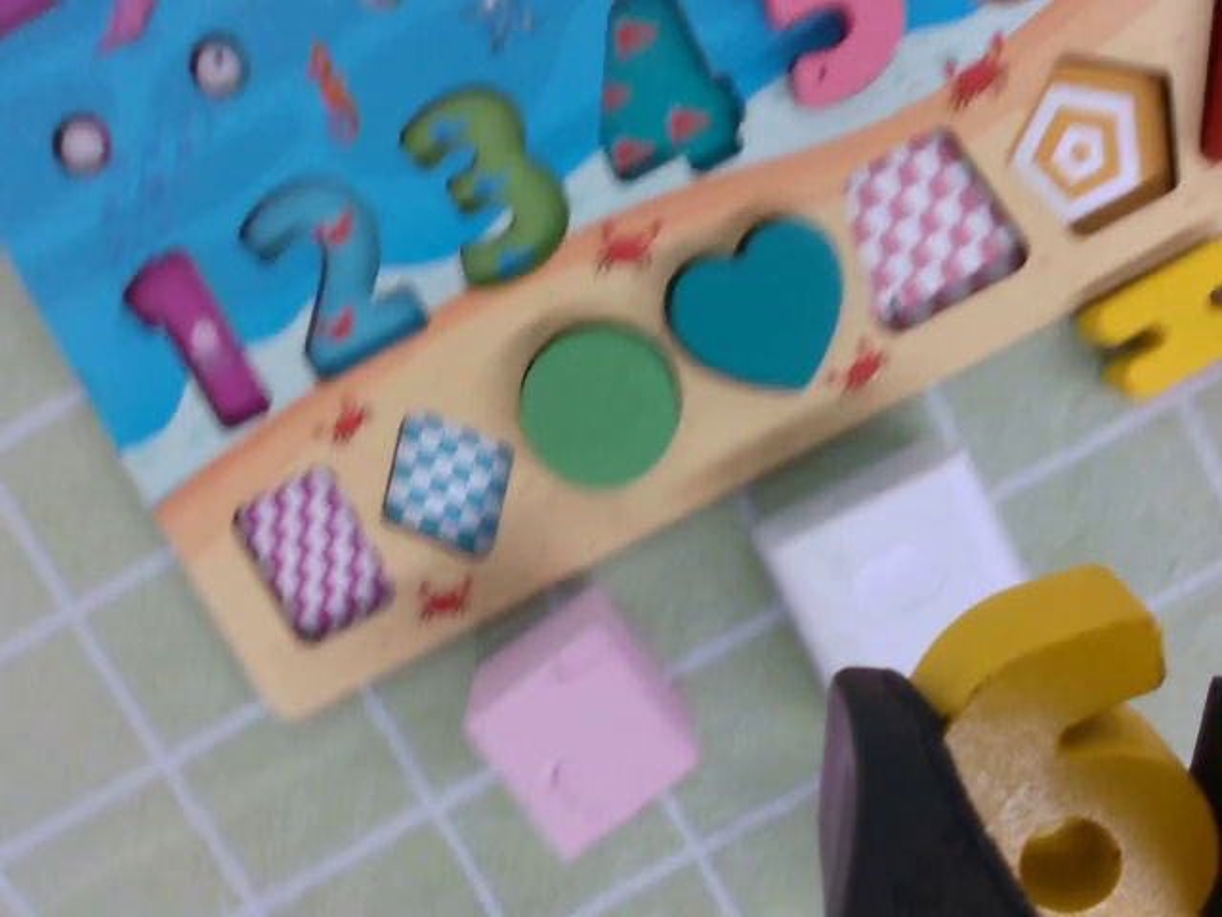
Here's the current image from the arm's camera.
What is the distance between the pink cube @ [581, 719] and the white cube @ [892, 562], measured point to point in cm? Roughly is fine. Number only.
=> 7
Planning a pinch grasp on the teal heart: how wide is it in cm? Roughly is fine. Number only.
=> 4
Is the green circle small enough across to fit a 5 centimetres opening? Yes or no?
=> Yes.
